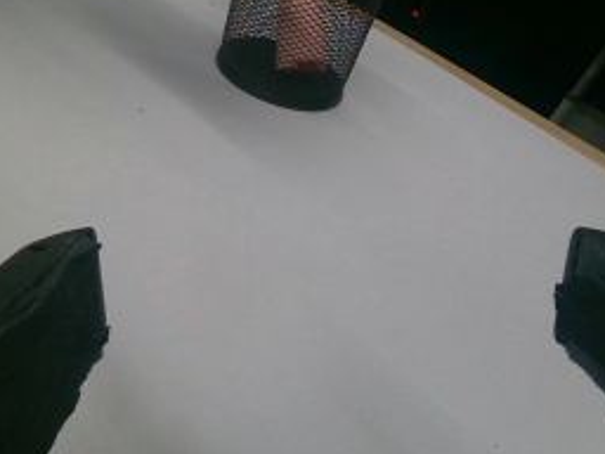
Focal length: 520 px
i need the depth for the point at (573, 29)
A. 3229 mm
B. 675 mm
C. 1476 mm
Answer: C
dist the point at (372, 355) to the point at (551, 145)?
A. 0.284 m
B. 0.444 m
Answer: A
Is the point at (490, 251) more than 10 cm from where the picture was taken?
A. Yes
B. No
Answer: A
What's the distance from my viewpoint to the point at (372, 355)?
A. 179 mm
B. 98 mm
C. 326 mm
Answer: A
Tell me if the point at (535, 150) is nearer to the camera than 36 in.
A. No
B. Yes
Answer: B
